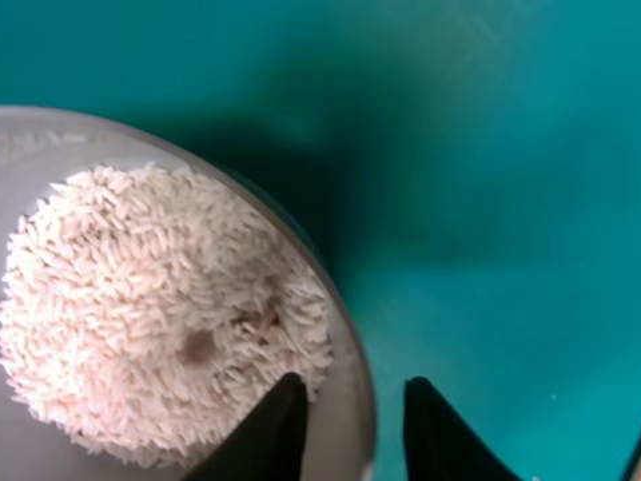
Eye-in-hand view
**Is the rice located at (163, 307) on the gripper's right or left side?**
Left

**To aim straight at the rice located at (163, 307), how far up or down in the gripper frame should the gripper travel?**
0.5 centimeters up

